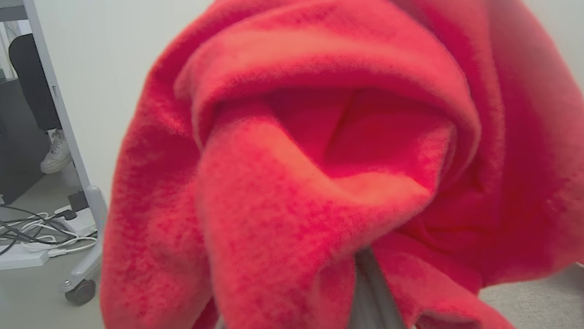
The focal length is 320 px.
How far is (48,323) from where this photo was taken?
0.709 meters

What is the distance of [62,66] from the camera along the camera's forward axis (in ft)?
2.239

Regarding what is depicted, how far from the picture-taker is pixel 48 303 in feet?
2.502

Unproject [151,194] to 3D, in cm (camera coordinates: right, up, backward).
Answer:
(-3.8, -0.8, -8.7)

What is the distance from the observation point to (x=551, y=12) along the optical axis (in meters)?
0.571

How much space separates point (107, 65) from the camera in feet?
2.220

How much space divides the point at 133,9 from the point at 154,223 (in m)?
0.686

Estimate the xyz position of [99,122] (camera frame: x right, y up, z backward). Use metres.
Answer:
(-0.441, 0.097, -0.738)

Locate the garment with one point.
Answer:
[349, 122]

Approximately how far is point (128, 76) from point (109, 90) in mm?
58

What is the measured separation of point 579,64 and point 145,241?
0.853m

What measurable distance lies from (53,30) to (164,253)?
78.9 cm

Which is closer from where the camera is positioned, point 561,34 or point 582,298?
point 582,298

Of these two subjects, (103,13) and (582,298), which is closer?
(582,298)

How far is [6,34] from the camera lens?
120.7cm

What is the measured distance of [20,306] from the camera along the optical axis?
0.762 metres

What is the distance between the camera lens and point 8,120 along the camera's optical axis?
1.233 metres

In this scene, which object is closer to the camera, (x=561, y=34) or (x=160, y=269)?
(x=160, y=269)
